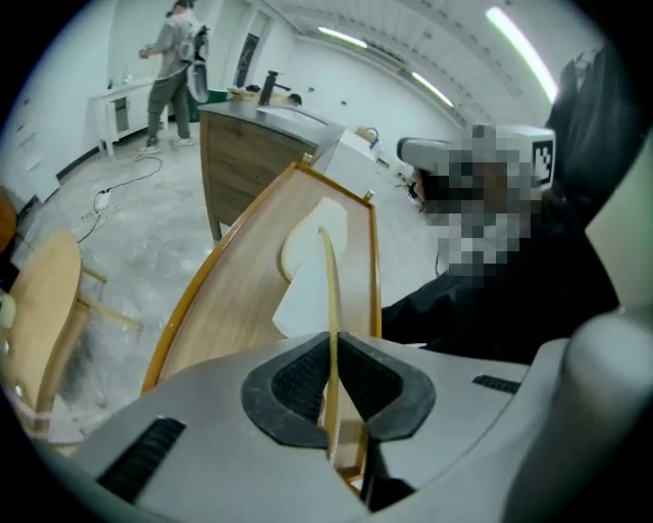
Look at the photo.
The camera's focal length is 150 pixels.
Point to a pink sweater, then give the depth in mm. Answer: Not in view.
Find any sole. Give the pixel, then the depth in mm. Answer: (302, 245), 269 millimetres
